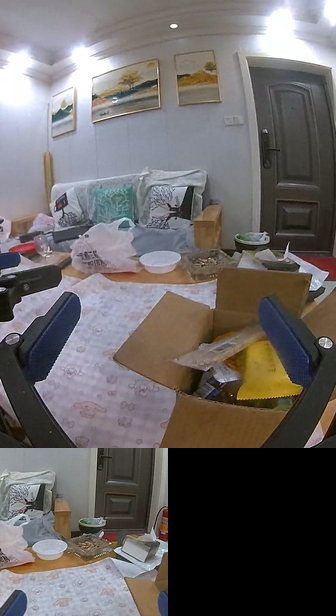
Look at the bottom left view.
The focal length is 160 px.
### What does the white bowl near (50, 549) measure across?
13.3 centimetres

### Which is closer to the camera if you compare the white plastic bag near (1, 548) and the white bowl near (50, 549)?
the white plastic bag

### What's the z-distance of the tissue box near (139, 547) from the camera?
54.4 centimetres

